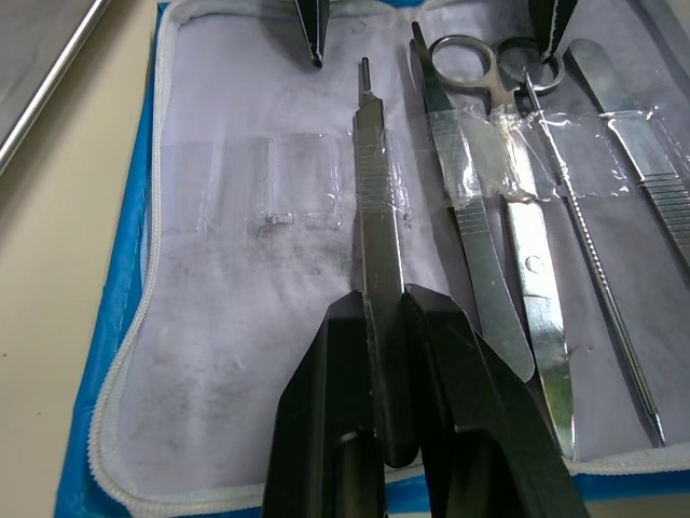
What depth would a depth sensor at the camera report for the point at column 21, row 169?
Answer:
13.4 centimeters.
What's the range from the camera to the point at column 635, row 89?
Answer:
Around 12.8 centimeters.
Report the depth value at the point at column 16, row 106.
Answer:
It's about 13.0 centimeters away.
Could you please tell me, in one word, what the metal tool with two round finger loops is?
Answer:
Scissors
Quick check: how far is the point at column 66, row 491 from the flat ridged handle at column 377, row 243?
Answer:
8.8 centimeters
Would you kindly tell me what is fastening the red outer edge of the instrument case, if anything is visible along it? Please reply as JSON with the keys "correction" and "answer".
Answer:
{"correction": "The outer edge of the case is blue, not red.", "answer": "A whitish zipper strip runs along it."}
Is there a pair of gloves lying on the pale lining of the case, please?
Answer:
No, there are no gloves on the lining.
